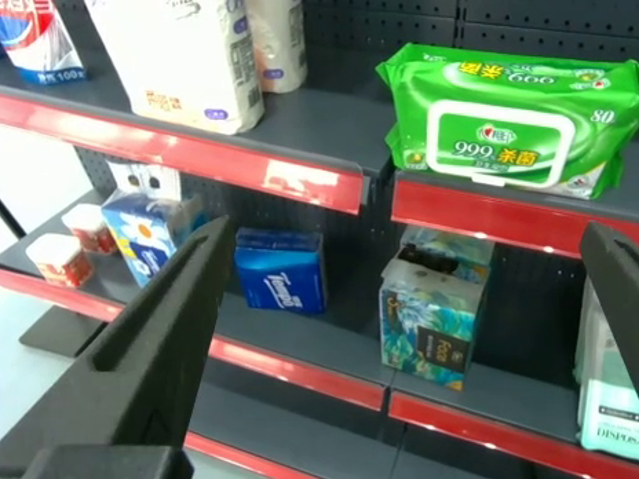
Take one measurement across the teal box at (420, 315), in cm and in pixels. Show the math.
True size ≈ 13.0 cm
Opposite edges: (381, 304), (475, 331)
Apparent size = √((475 − 381)² + (331 − 304)²) = 98 px
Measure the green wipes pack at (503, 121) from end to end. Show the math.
True size ≈ 18.7 cm
Opposite edges: (397, 113), (635, 131)
Apparent size = √((635 − 397)² + (131 − 113)²) = 239 px
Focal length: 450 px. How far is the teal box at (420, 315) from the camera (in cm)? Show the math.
Depth = focal length × true size ÷ apparent size = 450 × 13.0 ÷ 98 = 59.7 cm
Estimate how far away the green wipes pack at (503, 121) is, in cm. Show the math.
Depth = focal length × true size ÷ apparent size = 450 × 18.7 ÷ 239 = 35.2 cm
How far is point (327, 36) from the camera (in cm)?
67.3
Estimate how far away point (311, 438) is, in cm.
103.1
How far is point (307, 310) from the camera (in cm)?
80.7
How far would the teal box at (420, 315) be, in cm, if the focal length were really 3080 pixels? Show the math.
Depth = focal length × true size ÷ apparent size = 3080 × 13.0 ÷ 98 = 408.6 cm
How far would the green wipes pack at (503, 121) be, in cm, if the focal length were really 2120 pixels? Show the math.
Depth = focal length × true size ÷ apparent size = 2120 × 18.7 ÷ 239 = 165.9 cm
